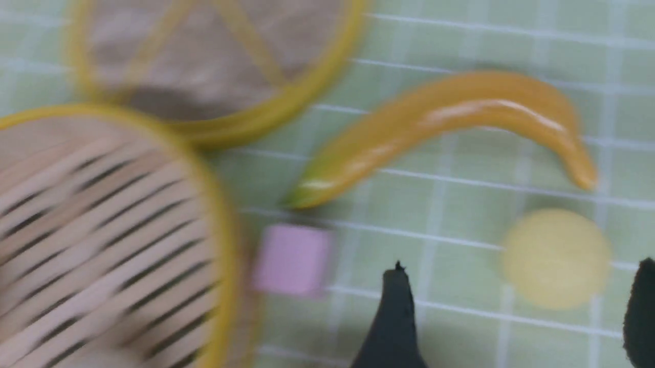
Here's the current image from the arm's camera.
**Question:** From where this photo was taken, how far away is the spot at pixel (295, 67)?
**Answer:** 31.8 cm

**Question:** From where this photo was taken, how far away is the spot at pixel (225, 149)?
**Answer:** 32.3 cm

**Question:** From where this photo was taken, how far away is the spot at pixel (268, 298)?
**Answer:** 28.5 cm

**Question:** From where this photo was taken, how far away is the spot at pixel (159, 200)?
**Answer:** 28.4 cm

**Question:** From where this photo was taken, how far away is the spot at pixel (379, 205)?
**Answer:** 29.8 cm

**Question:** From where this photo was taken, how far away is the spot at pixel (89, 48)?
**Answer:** 33.8 cm

